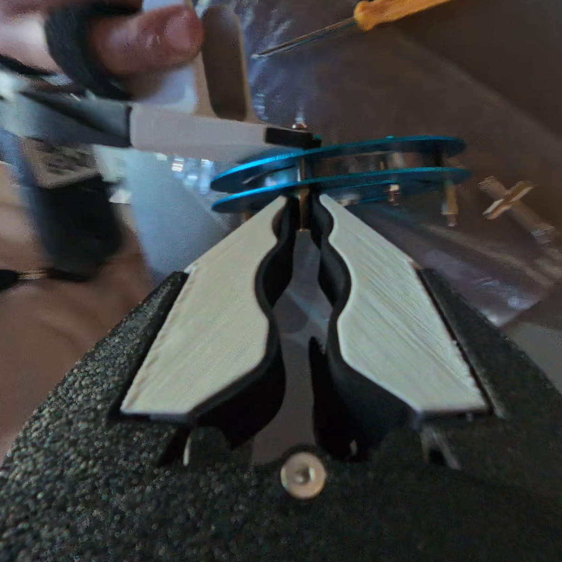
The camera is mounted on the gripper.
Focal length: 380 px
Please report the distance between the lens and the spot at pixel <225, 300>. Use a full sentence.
The camera sees the spot at pixel <225, 300> at a depth of 8.8 centimeters.
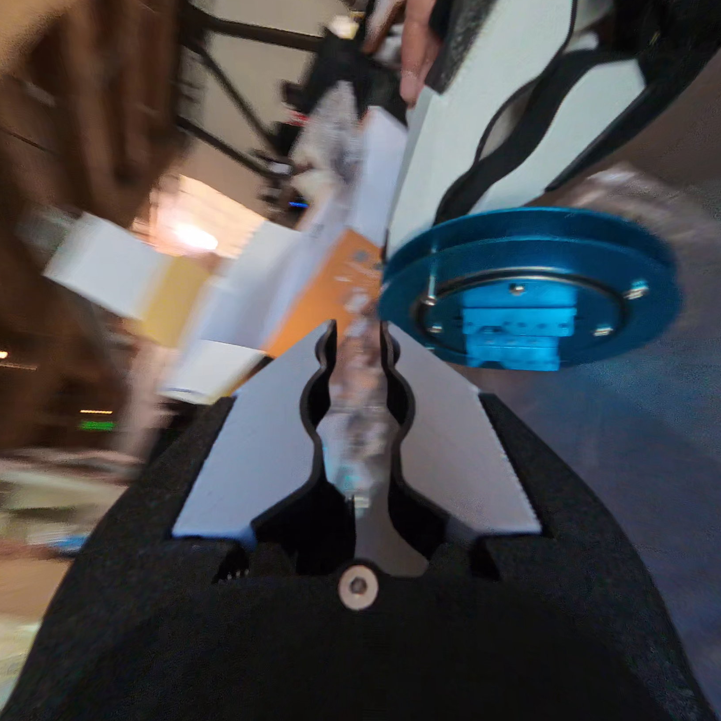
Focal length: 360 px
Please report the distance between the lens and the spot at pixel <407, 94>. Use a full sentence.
The camera sees the spot at pixel <407, 94> at a depth of 14.3 centimeters.
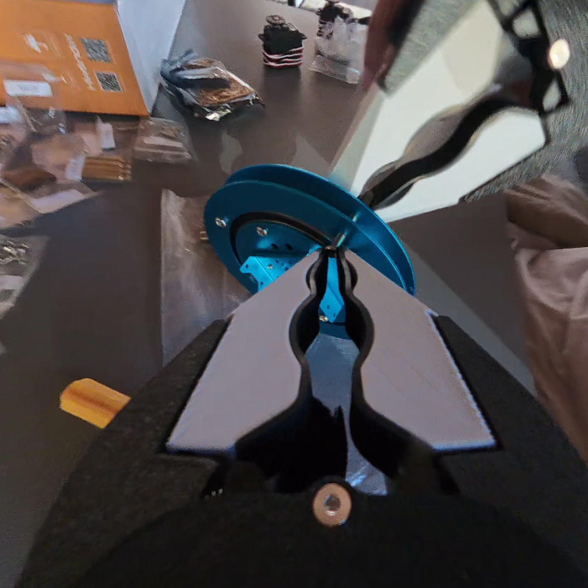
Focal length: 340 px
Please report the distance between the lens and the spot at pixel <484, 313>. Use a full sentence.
The camera sees the spot at pixel <484, 313> at a depth of 25.3 centimeters.
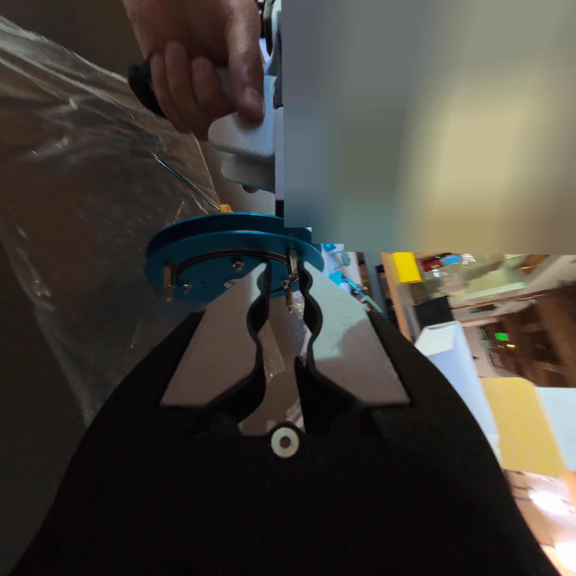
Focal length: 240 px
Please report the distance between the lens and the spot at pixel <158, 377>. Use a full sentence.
The camera sees the spot at pixel <158, 377> at a depth of 6.9 centimeters.
